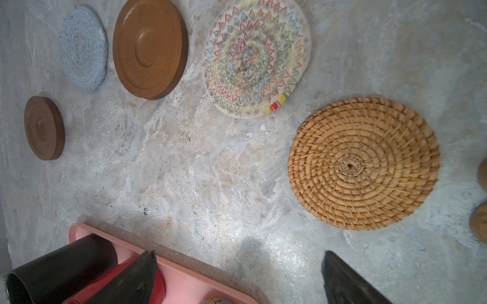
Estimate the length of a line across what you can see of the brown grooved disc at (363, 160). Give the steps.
Real size: about 10.4 cm
Edge pixels: (363, 98), (363, 229)
Apparent size = 229 - 98 = 131 px
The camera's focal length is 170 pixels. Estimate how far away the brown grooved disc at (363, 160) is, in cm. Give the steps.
Distance from the camera = focal length * real size / apparent size = 170 * 10.4 / 131 = 13.5 cm
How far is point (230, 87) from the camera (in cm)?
17.5
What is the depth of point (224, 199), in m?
0.203
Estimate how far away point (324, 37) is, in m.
0.146
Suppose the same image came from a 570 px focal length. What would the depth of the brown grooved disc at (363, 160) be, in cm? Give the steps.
Distance from the camera = focal length * real size / apparent size = 570 * 10.4 / 131 = 45.3 cm
